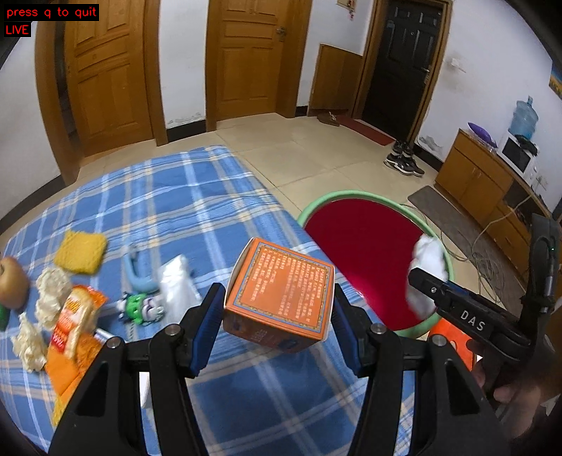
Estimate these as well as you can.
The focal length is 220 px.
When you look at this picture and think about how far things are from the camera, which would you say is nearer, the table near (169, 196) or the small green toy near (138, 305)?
the small green toy
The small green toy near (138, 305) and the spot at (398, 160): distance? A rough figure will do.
approximately 190 centimeters
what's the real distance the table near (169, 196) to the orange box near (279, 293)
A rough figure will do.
approximately 23 centimeters
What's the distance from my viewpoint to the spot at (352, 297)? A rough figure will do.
approximately 20 centimeters
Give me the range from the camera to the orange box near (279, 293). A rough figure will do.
approximately 10 centimeters
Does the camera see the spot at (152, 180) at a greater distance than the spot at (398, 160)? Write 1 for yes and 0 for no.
0
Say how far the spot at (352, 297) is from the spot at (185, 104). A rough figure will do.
approximately 178 centimeters
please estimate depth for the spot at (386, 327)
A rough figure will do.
approximately 7 centimeters
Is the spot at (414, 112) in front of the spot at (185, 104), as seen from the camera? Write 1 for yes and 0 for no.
0
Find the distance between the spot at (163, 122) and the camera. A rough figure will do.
approximately 137 centimeters
